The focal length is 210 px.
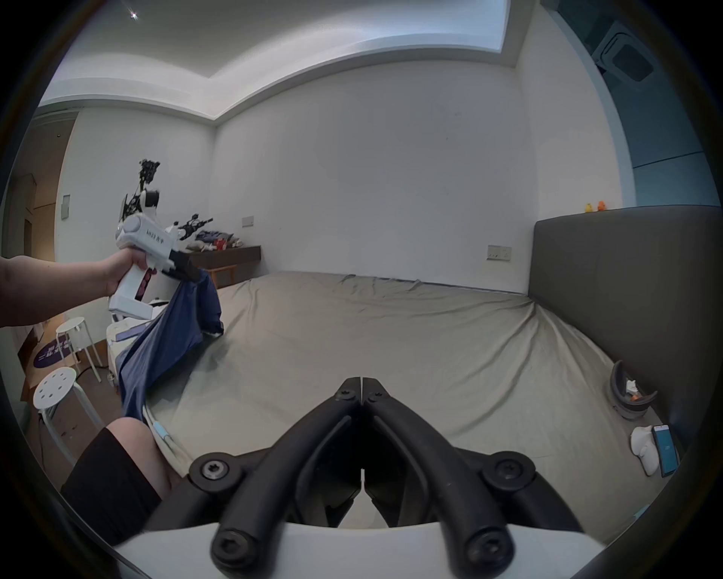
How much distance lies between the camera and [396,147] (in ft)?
4.079

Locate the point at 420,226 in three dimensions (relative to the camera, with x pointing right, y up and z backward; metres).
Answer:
(0.381, 0.411, -1.324)

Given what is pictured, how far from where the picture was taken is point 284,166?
157.3 centimetres

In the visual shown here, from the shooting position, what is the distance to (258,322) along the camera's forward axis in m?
0.704

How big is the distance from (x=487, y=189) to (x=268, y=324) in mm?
1408

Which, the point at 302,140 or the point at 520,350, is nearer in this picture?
the point at 520,350

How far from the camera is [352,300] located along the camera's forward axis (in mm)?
986

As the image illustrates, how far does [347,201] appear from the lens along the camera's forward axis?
145.8 centimetres

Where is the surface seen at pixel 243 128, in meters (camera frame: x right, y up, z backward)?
(-1.267, 1.737, -1.640)

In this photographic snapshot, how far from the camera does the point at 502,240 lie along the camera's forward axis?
114.5cm

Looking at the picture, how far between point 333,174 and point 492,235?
1.190 metres

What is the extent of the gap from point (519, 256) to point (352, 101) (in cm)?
166.3

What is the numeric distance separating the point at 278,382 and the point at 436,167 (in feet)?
4.676

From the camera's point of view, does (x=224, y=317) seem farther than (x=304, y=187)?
No

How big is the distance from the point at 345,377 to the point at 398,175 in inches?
51.54

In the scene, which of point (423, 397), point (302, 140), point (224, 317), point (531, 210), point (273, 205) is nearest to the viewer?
point (423, 397)

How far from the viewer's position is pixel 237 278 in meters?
1.809

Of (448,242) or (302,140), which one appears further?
(302,140)

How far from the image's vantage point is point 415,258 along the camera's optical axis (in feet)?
4.534

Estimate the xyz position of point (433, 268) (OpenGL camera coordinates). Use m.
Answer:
(0.471, 0.143, -1.353)

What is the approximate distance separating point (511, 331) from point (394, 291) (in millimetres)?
633

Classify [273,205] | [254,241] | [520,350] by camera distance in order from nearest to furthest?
[520,350]
[273,205]
[254,241]

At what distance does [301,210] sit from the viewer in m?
1.606
